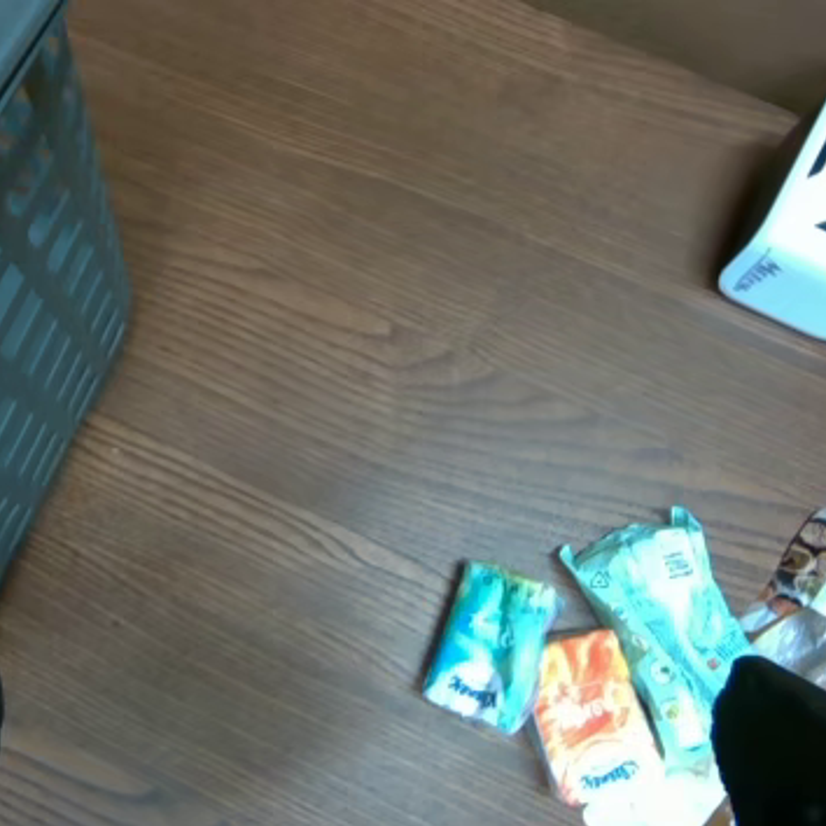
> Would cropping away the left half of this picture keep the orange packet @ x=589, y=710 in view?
yes
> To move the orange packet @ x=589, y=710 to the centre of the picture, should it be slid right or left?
left
